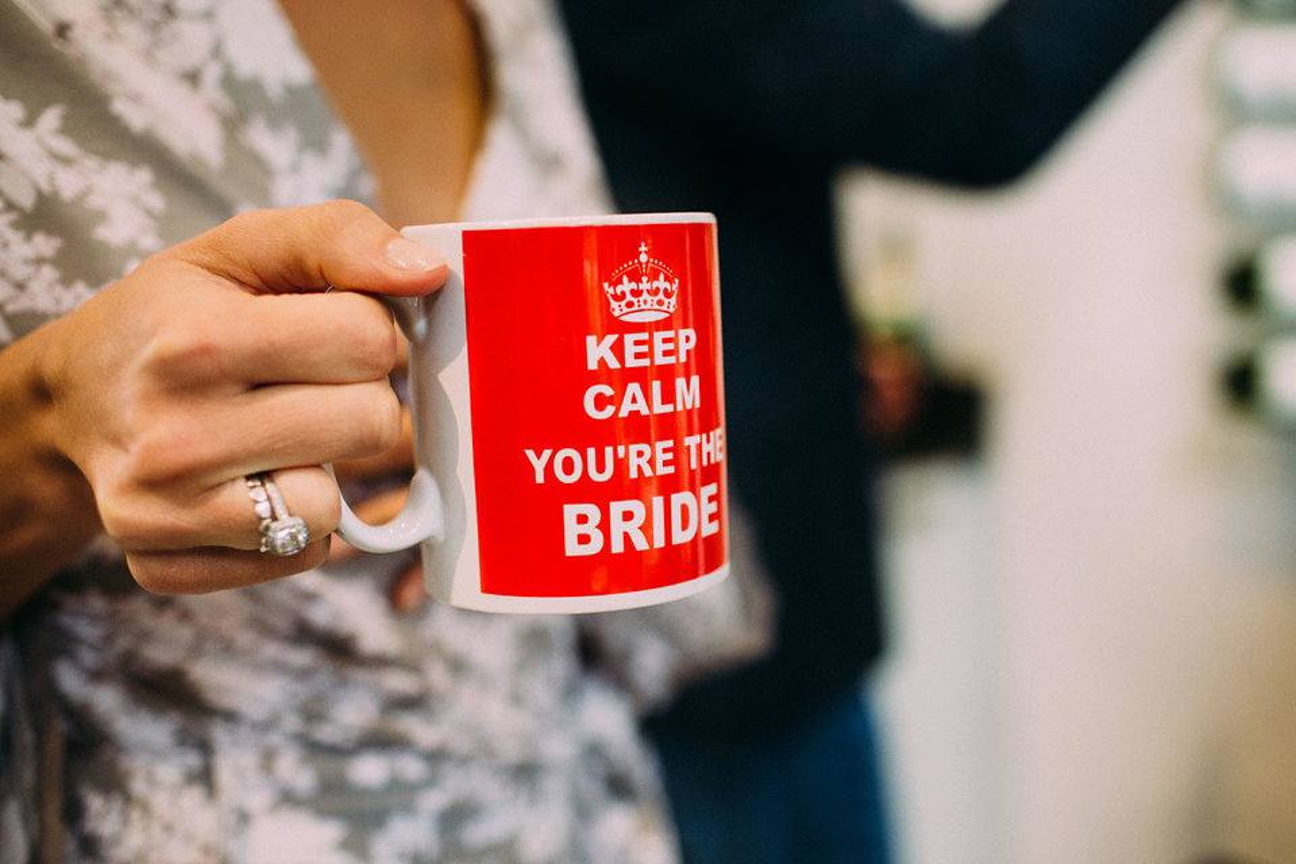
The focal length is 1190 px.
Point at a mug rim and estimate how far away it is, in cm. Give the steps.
Pixel: (574, 222)
Edges: (401, 230), (714, 216)
Apparent size = √((714 - 401)² + (230 - 216)²) = 313 px
Physical size ≈ 7.7 cm
Depth = focal length · physical size / apparent size = 1190 · 7.7 / 313 = 29.3 cm
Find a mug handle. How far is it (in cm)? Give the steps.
Pixel: (421, 485)
Edges: (394, 550), (413, 301)
Apparent size = √((413 - 394)² + (550 - 301)²) = 250 px
Physical size ≈ 6.5 cm
Depth = focal length · physical size / apparent size = 1190 · 6.5 / 250 = 30.9 cm
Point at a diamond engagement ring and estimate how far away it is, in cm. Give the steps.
Pixel: (276, 517)
Edges: (253, 474), (294, 554)
Apparent size = √((294 - 253)² + (554 - 474)²) = 90 px
Physical size ≈ 2.1 cm
Depth = focal length · physical size / apparent size = 1190 · 2.1 / 90 = 27.8 cm
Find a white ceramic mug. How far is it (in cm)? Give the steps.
Pixel: (566, 416)
Edges: (539, 610), (593, 216)
Apparent size = √((593 - 539)² + (610 - 216)²) = 398 px
Physical size ≈ 10.1 cm
Depth = focal length · physical size / apparent size = 1190 · 10.1 / 398 = 30.2 cm
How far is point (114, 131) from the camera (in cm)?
33.0
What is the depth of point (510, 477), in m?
0.301
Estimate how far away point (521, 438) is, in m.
0.298
